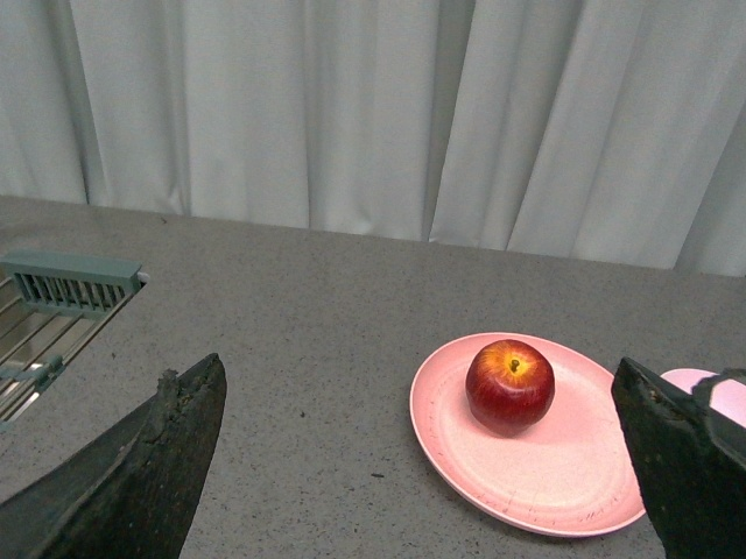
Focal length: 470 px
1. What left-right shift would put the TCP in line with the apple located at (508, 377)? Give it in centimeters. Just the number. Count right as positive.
10.9
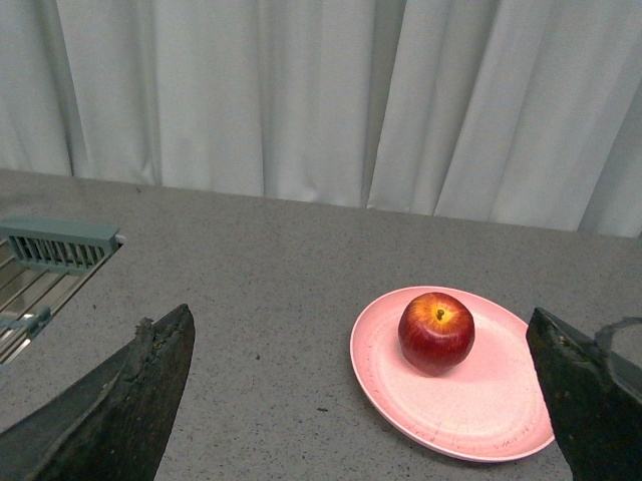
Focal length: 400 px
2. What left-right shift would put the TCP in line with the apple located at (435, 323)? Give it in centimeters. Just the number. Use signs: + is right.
10.8
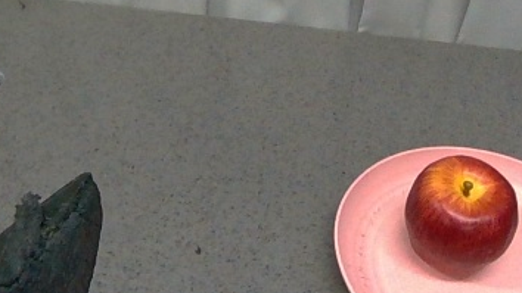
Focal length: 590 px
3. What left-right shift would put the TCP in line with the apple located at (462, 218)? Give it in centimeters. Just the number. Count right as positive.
11.0
